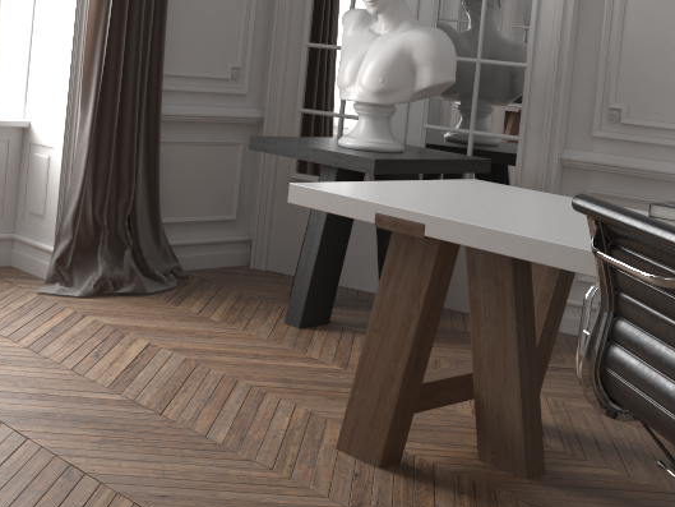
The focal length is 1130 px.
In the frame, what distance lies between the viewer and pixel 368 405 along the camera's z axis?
331 cm

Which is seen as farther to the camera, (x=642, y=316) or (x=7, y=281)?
(x=7, y=281)

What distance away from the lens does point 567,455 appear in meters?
3.56

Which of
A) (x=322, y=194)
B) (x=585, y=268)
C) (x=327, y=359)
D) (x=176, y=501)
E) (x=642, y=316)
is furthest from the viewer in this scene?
(x=327, y=359)

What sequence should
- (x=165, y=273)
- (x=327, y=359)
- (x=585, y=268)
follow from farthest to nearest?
(x=165, y=273)
(x=327, y=359)
(x=585, y=268)

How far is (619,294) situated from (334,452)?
4.45ft

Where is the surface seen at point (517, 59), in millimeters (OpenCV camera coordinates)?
(822, -879, 5078)

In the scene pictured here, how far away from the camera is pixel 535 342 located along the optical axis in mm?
3373

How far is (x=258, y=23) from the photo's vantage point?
225 inches

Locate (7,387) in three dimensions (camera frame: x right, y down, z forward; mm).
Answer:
(-1040, 415, 3654)

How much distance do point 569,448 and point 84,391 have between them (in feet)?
5.03

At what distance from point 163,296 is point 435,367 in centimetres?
135

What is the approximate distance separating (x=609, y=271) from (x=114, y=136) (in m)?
3.21

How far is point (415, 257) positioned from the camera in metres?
3.15

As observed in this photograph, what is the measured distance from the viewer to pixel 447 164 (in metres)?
4.72

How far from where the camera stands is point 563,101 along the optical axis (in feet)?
16.3

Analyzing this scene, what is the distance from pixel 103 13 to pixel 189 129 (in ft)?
2.77

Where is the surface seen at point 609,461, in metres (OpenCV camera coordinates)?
(0.82, 0.62, 3.54)

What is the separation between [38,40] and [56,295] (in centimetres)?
121

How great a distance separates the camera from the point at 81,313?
4642 mm

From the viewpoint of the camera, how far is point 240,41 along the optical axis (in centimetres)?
564

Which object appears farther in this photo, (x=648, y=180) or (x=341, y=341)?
(x=648, y=180)

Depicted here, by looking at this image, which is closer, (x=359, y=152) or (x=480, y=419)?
(x=480, y=419)
